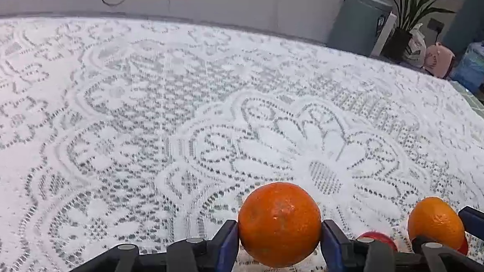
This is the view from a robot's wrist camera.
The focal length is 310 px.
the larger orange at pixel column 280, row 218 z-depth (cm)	13.7
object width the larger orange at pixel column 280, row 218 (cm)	3.8
